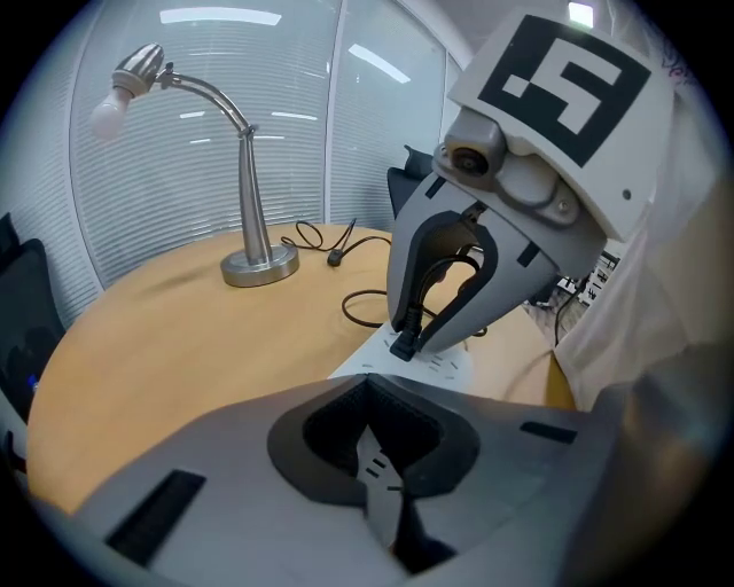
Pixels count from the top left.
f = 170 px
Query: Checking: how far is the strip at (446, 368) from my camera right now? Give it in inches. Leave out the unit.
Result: 4.9
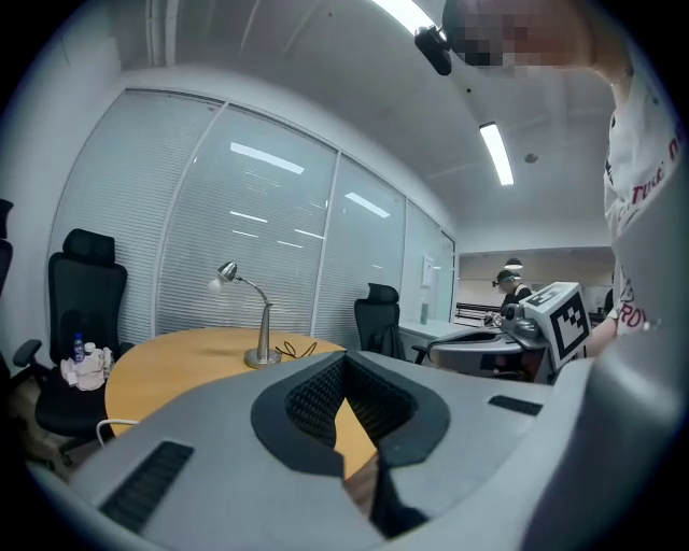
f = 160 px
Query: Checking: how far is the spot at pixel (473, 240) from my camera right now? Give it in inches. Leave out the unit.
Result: 116.6
